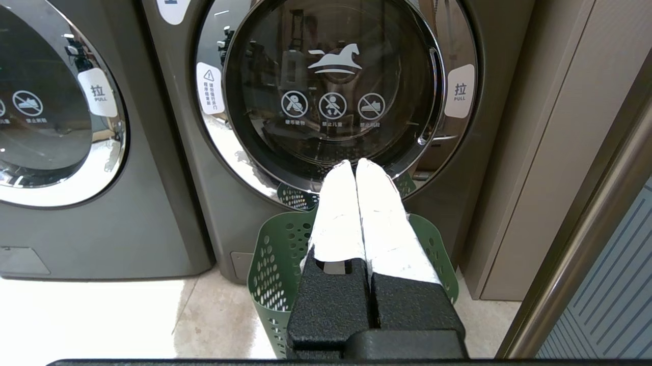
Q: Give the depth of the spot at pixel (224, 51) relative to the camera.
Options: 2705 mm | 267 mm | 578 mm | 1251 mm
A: 578 mm
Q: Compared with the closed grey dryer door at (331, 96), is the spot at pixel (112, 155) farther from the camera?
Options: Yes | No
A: Yes
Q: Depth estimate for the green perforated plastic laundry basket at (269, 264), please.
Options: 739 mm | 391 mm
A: 739 mm
